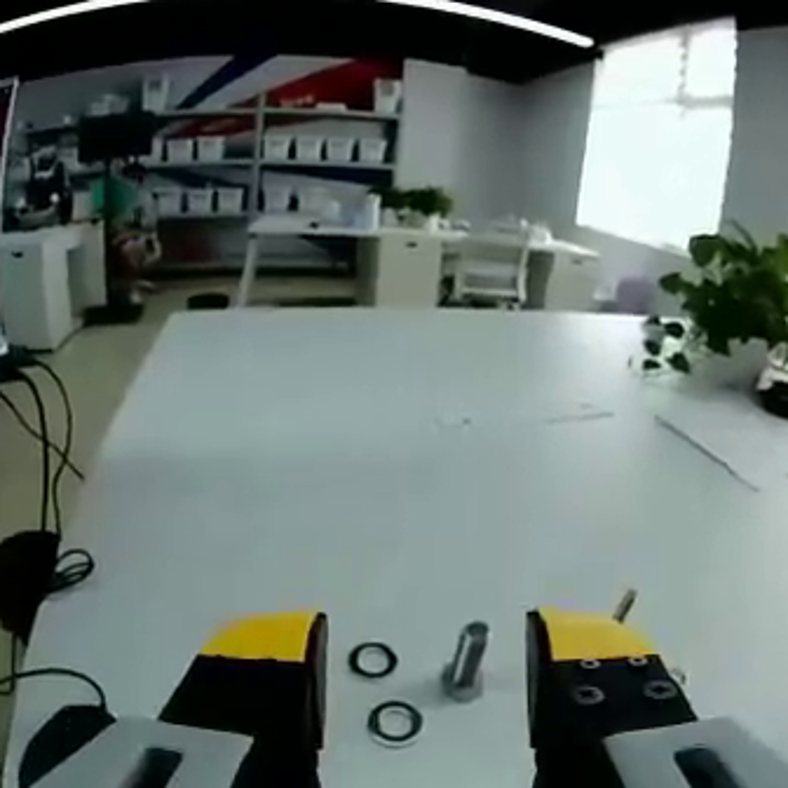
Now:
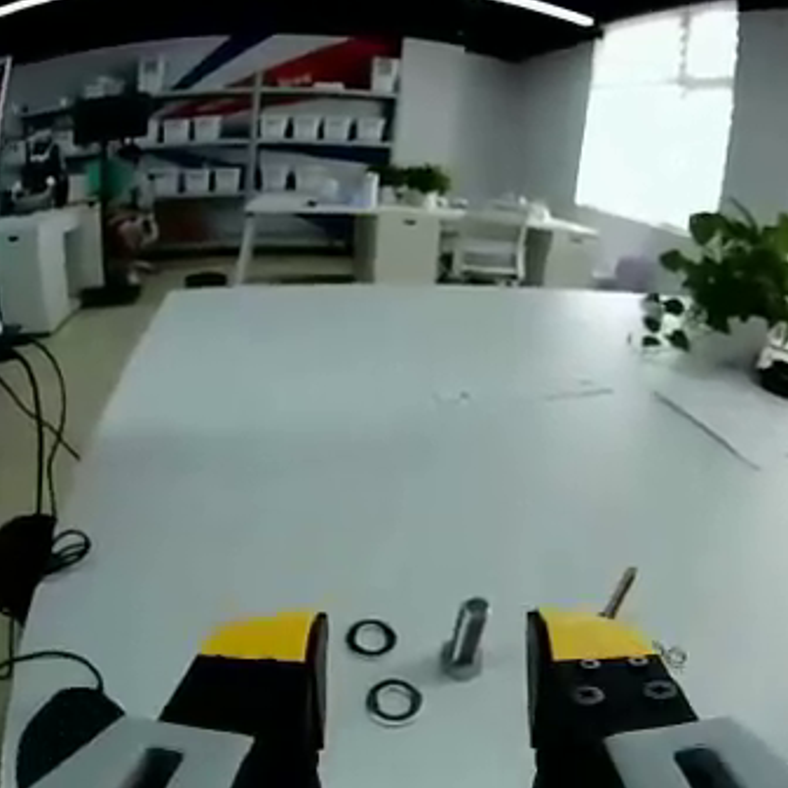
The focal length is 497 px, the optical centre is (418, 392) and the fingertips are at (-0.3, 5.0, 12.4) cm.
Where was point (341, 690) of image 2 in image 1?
[342, 709]
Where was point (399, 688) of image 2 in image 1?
[401, 710]
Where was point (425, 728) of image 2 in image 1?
[426, 748]
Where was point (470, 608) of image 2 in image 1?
[470, 632]
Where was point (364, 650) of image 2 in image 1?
[366, 672]
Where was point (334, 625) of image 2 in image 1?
[334, 632]
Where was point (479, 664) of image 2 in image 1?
[480, 686]
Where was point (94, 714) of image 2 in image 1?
[96, 725]
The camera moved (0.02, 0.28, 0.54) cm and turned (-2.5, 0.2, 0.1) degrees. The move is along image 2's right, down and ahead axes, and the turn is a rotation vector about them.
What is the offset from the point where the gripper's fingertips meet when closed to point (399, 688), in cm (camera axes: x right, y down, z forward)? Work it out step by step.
Match in image 1: (401, 710)
Lens distortion: too large to triangulate
Depth by eye ~ 29.2 cm
Right of the camera ~ -1.3 cm
Down from the camera ~ 20.0 cm
Offset = (right, down, depth) - fingertips = (-1.3, 20.0, 29.2) - (-0.3, 5.0, 12.4) = (-1.0, 15.0, 16.8) cm
If I closed now, would that point be between the fingertips? no
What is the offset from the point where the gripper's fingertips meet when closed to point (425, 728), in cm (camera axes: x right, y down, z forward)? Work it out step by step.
Match in image 1: (426, 748)
Lens distortion: too large to triangulate
Depth by eye ~ 26.5 cm
Right of the camera ~ 0.4 cm
Down from the camera ~ 21.5 cm
Offset = (right, down, depth) - fingertips = (0.4, 21.5, 26.5) - (-0.3, 5.0, 12.4) = (0.7, 16.5, 14.1) cm
If I closed now, would that point be between the fingertips? no
